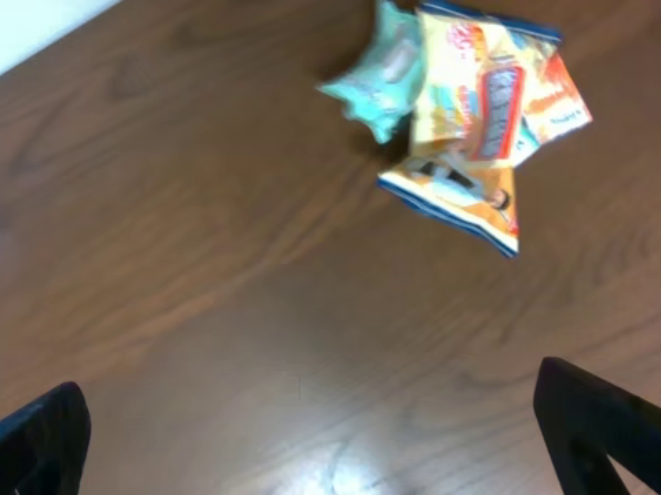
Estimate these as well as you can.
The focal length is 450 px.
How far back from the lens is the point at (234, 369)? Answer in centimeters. Approx. 44.8 cm
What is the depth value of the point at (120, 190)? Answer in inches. Approx. 18.3 in
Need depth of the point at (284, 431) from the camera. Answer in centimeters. Approx. 44.2 cm
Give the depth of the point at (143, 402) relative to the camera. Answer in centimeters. Approx. 44.4 cm
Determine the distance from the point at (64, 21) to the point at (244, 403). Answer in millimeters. Approx. 452 mm
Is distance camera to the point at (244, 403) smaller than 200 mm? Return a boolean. False
